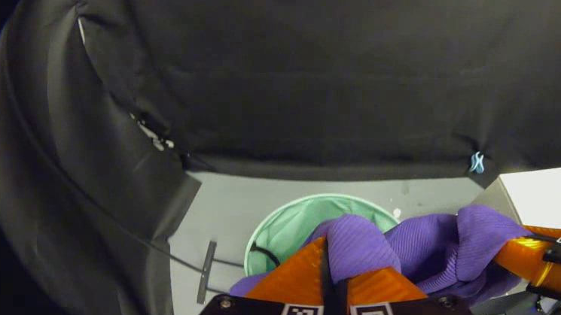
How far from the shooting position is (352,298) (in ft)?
0.27

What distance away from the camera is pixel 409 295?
77 millimetres

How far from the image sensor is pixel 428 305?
0.06 metres

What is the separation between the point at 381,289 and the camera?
0.09 m
